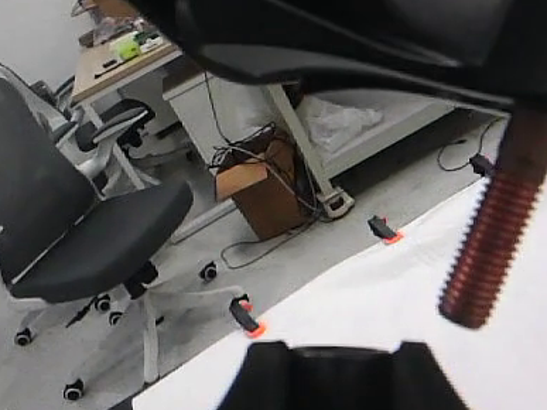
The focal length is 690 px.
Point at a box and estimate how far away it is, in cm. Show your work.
Position in the image: (267, 202)
Opposite edges: (251, 157), (269, 238)
Apparent size = √((269 − 251)² + (238 − 157)²) = 83 px
Real size ≈ 28.3 cm
Distance from the camera = focal length × real size / apparent size = 690 × 28.3 / 83 = 235.3 cm
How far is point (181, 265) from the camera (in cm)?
249.6
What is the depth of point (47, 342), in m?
2.524
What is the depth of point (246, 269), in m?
2.245
